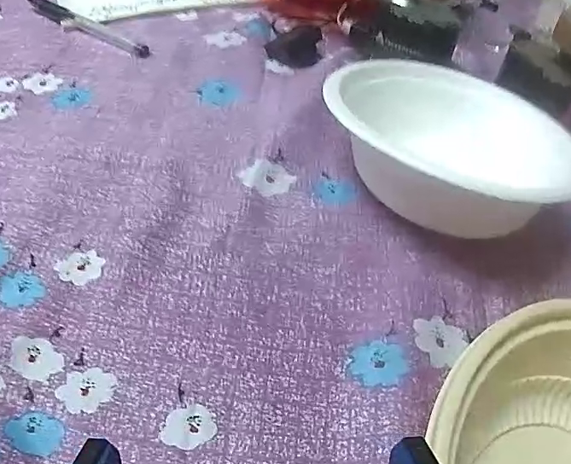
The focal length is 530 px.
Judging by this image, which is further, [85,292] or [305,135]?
[305,135]

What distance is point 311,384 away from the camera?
0.607ft

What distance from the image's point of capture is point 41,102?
0.274 meters

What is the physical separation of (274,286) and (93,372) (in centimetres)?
7.9

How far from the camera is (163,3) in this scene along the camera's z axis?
0.368 m

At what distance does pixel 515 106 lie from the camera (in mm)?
266

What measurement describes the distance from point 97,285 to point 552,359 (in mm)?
179

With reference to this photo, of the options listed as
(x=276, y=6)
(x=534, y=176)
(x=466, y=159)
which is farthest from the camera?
(x=276, y=6)

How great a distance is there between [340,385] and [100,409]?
0.285 ft

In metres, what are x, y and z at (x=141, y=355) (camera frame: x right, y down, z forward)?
(-0.052, 0.044, 0.183)

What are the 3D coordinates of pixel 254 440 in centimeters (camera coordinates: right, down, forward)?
(-1.0, 7.0, 16.7)

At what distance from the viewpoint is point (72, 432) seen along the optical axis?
0.159 metres

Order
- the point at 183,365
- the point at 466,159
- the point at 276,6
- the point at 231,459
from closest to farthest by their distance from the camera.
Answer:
the point at 231,459 → the point at 183,365 → the point at 466,159 → the point at 276,6

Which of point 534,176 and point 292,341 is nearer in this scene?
point 292,341

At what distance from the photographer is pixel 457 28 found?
300mm

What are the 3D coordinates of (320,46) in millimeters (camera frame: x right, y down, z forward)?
(25, -129, 349)

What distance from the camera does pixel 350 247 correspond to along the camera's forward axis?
229 millimetres

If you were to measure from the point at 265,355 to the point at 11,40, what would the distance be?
29.0cm

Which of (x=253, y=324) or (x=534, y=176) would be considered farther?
(x=534, y=176)

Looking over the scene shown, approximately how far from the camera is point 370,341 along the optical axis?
19.9 centimetres

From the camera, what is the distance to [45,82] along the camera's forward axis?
0.288 metres

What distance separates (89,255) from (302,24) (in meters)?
0.248

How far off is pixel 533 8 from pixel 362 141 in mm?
201
